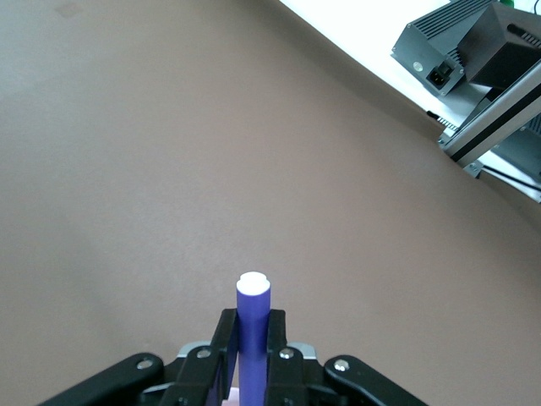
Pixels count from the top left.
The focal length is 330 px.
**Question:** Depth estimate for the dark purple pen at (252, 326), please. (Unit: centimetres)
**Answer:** 14.9

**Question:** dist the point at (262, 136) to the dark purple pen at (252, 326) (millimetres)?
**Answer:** 294

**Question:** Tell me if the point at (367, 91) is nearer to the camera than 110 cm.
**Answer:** yes

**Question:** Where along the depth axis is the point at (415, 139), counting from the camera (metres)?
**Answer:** 0.451

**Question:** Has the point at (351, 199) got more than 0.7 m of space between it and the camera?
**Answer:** no

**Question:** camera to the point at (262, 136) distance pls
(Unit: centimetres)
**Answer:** 40.7

